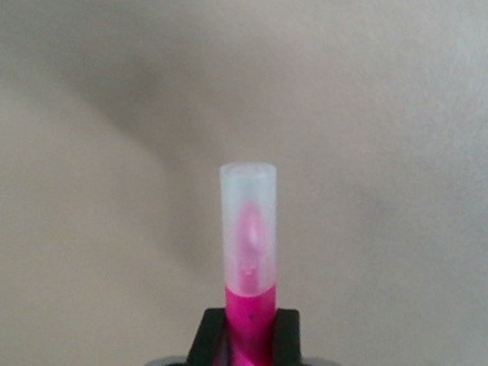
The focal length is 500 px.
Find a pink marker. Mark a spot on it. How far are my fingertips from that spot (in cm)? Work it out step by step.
Where the fingertips would meet: at (250, 360), depth ≈ 16.4 cm
Pink marker: at (247, 182), depth ≈ 13.4 cm
Ahead = object depth − fingertip depth = 13.4 − 16.4 = -3.0 cm
Right of the fingertips ≈ 0.1 cm
Down from the fingertips ≈ -5.9 cm
Straight-line distance = √(ahead² + right² + down²) = √((-3.0)² + 0.1² + (-5.9)²) = 6.6 cm
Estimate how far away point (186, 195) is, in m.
0.26
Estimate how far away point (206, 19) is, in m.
0.22
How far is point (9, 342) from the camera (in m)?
0.31
